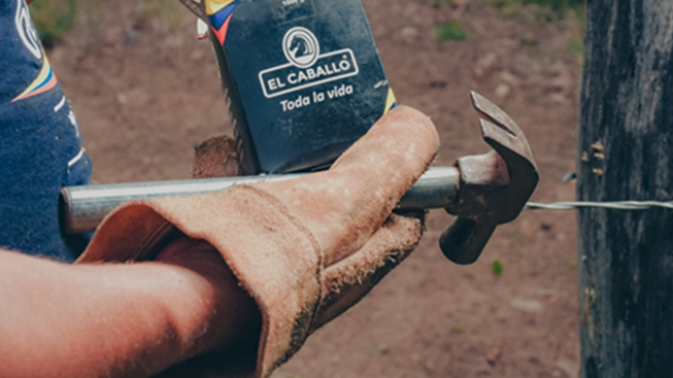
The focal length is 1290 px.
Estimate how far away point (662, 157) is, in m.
1.05
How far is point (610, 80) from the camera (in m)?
1.08
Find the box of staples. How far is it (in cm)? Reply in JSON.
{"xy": [296, 59], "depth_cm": 87.5}
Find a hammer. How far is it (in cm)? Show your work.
Location: (439, 186)
Endpoints: (60, 203), (534, 182)
Size in pixels = sqrt((534 - 60)^2 + (203 - 182)^2) = 474 px
True size ≈ 32.5 cm
Distance = focal length * true size / size in pixels = 1290 * 32.5 / 474 = 88.4 cm
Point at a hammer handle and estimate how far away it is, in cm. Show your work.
Location: (115, 195)
Endpoints: (60, 201), (459, 182)
Size in pixels = sqrt((459 - 60)^2 + (201 - 182)^2) = 399 px
True size ≈ 25.7 cm
Distance = focal length * true size / size in pixels = 1290 * 25.7 / 399 = 83.1 cm
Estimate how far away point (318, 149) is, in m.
0.88
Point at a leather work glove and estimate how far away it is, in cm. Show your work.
Location: (294, 237)
Endpoints: (80, 259), (436, 150)
Size in pixels = sqrt((436 - 80)^2 + (259 - 150)^2) = 372 px
True size ≈ 21.4 cm
Distance = focal length * true size / size in pixels = 1290 * 21.4 / 372 = 74.2 cm
